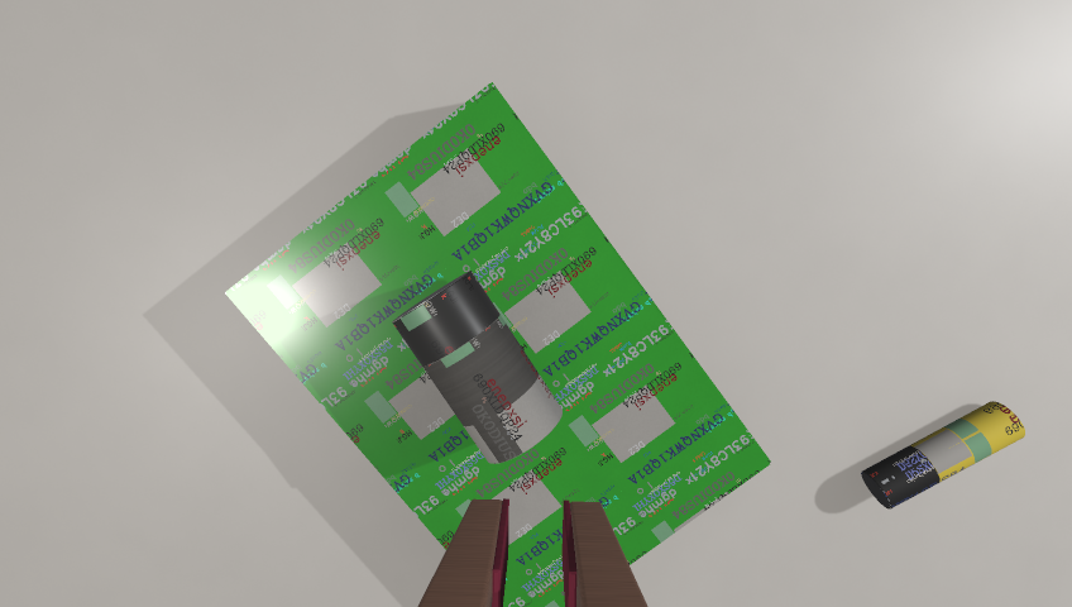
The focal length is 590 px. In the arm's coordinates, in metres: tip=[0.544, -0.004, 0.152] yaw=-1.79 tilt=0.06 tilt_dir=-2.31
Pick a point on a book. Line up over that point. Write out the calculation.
Book: at (558, 309)
Where the gripper would land: (527, 414)
Gap right in the picture: about 0.012 m
Gap up in the picture: about 0.031 m
Picture right, in the arm's axes = (cos(yaw), sin(yaw)) = (cos(-1.79), sin(-1.79)) = (-0.217, -0.976)
Picture up, in the arm's axes = (-sin(yaw), cos(yaw)) = (0.976, -0.217)
Move = gap right * picture right + gap up * picture up = 0.012 * (-0.217, -0.976) + 0.031 * (0.976, -0.217) = (0.028, -0.018) m
New position = tip + move = (0.544, -0.004) + (0.028, -0.018) = (0.572, -0.022) m
Distance to move = sqrt(0.028^2 + (-0.018)^2) = 0.033 m
Lined up before the move (within 0.02 m)? 0.033 >= 0.02, so no
